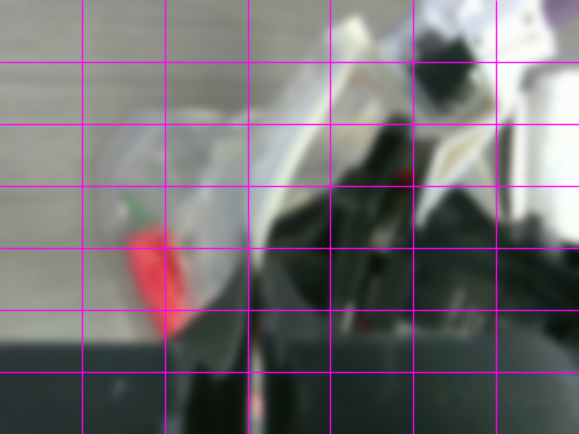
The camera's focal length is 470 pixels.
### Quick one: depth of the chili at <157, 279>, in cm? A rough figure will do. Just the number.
28

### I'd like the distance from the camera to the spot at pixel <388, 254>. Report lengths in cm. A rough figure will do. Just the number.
17

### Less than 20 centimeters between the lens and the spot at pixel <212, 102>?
No.

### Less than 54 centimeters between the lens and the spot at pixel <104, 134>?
Yes.

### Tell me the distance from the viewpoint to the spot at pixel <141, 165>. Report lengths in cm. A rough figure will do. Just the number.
28

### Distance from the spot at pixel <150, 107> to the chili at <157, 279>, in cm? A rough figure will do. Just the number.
11

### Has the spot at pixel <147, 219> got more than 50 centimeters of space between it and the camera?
No.

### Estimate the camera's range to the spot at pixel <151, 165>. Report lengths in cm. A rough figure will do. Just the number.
28

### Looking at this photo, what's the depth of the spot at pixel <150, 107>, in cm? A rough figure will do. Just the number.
28

